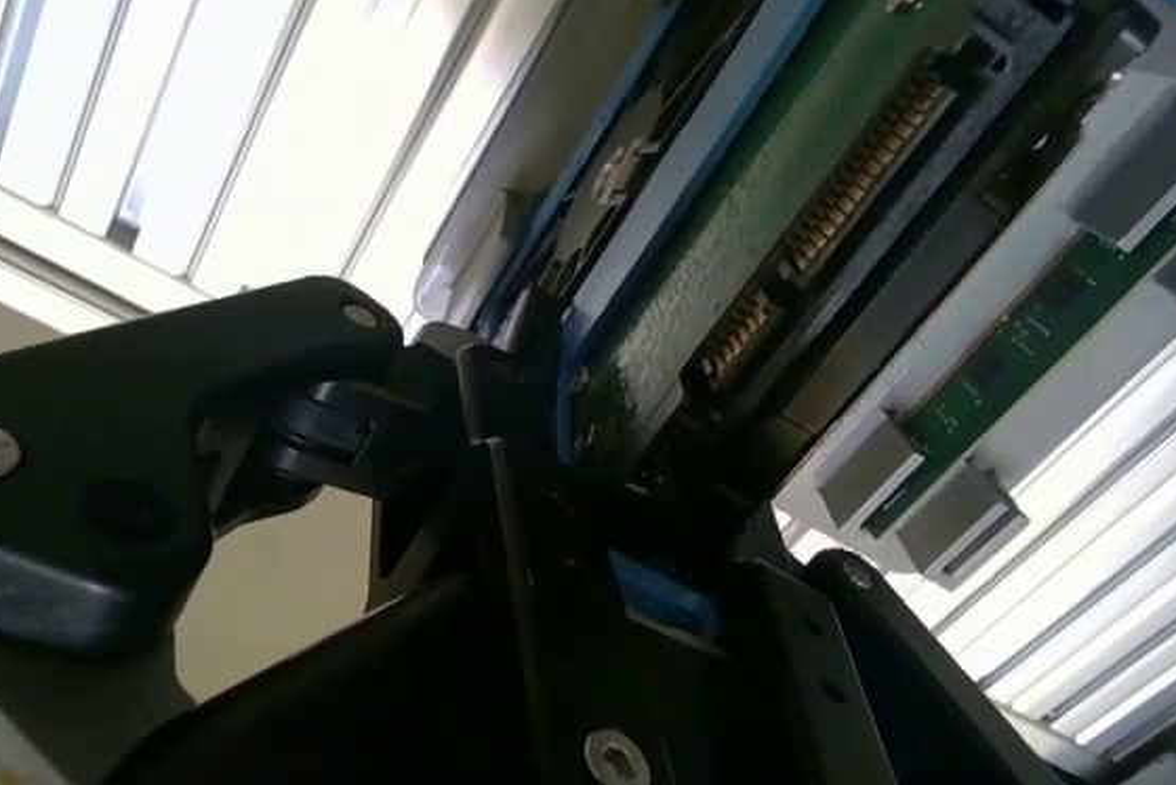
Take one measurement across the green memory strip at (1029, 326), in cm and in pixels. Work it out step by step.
True span ≈ 1.9 cm
Edges: (1012, 309), (1061, 358)
Span in the image = sqrt((1061 - 1012)^2 + (358 - 309)^2) = 69 px
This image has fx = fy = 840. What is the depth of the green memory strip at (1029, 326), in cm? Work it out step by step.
Depth = focal length * true span / span in the image = 840 * 1.9 / 69 = 23.1 cm
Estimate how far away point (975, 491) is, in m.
0.267
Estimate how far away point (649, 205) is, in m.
0.134
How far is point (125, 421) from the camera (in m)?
0.077
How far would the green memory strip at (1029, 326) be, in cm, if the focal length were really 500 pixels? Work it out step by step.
Depth = focal length * true span / span in the image = 500 * 1.9 / 69 = 13.8 cm
